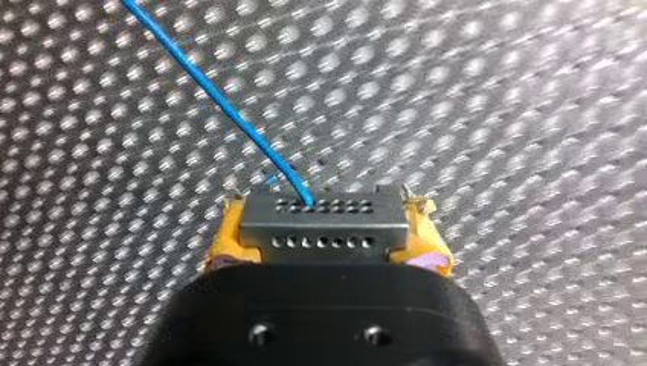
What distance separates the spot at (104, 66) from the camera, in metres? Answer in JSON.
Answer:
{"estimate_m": 0.29}
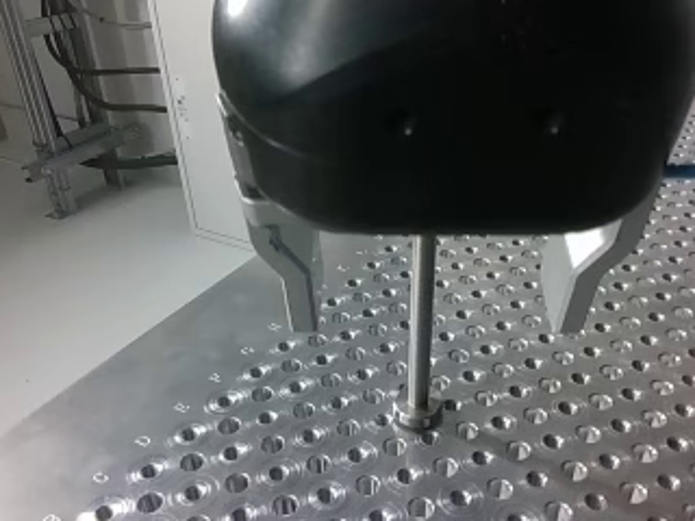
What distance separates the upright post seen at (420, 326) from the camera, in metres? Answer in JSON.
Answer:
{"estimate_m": 0.23}
